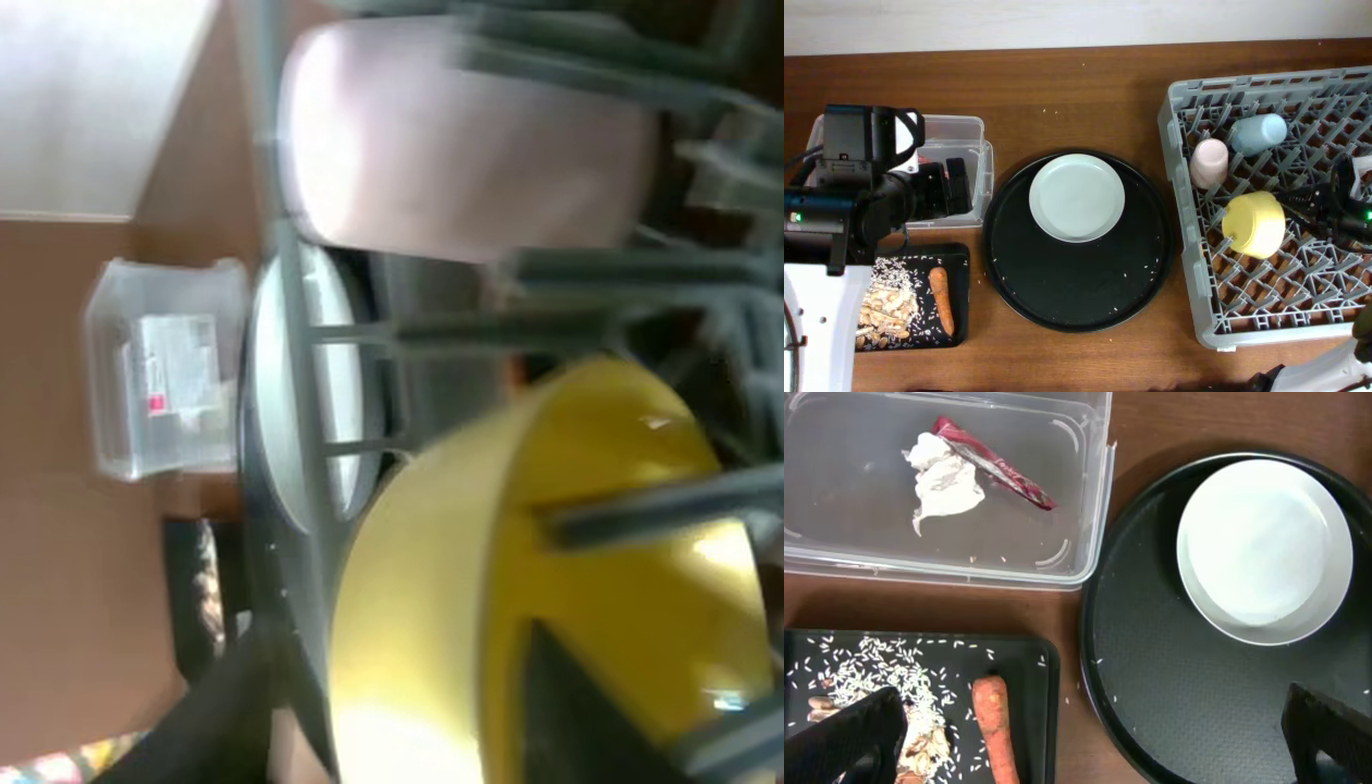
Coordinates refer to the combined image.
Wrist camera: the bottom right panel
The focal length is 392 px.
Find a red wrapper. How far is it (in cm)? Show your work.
Location: (994, 465)
Opposite edges: (934, 422), (1051, 509)
Apparent span = sqrt((1051 - 934)**2 + (509 - 422)**2) = 146 px
Real span ~ 13.3 cm
Depth = focal length * real span / apparent span = 392 * 13.3 / 146 = 35.7 cm
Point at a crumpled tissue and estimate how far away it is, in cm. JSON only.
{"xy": [944, 481], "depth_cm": 34.5}
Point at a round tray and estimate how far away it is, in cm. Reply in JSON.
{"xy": [1194, 700], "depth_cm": 38.7}
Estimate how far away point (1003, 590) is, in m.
0.377
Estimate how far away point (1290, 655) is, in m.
0.402
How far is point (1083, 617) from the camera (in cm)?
36.8
